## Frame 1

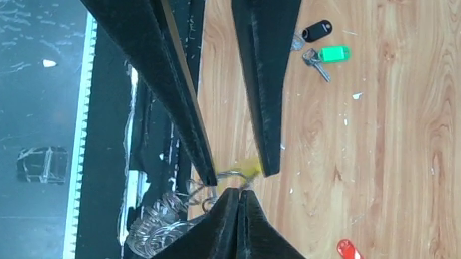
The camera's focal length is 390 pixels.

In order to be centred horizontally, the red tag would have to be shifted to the left.
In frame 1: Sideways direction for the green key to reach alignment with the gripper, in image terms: left.
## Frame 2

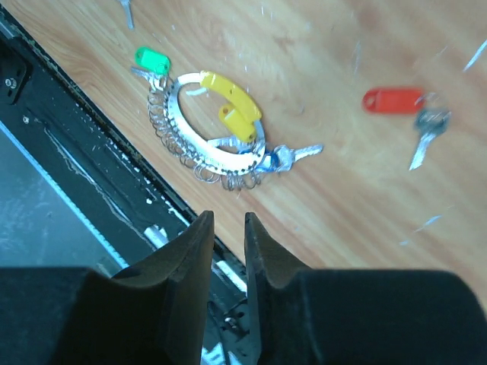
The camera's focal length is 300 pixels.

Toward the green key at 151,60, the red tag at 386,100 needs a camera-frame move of 9.0 inches left, 2.5 inches up and 2.8 inches forward.
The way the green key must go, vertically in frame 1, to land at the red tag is down.
